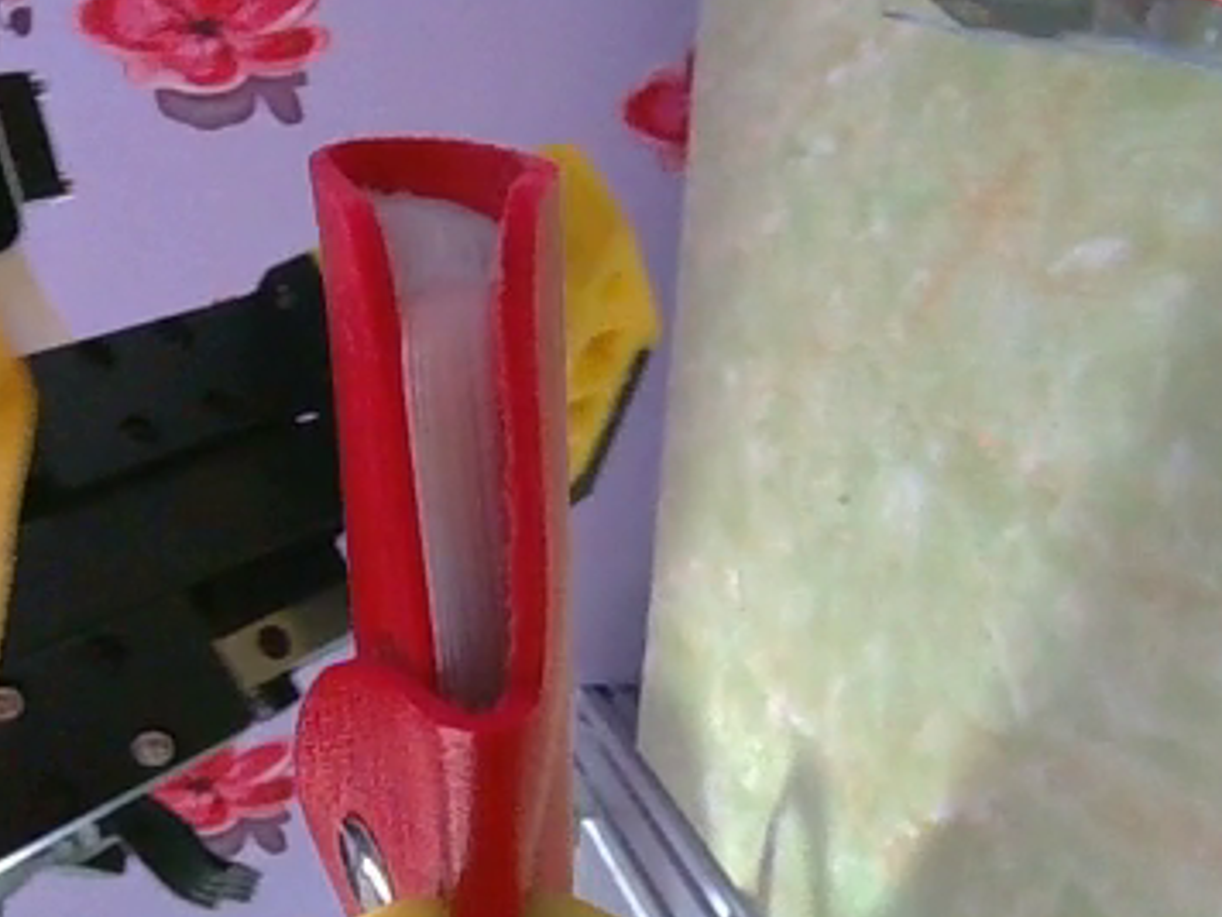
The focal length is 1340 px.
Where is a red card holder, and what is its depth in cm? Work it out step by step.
Pixel: (437, 736)
Opposite edges: (434, 142), (434, 898)
Apparent size = 898 - 142 = 756 px
Actual size ≈ 5.2 cm
Depth = focal length × actual size / apparent size = 1340 × 5.2 / 756 = 9.2 cm
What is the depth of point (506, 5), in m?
0.679
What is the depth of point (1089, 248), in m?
0.335
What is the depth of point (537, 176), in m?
0.088
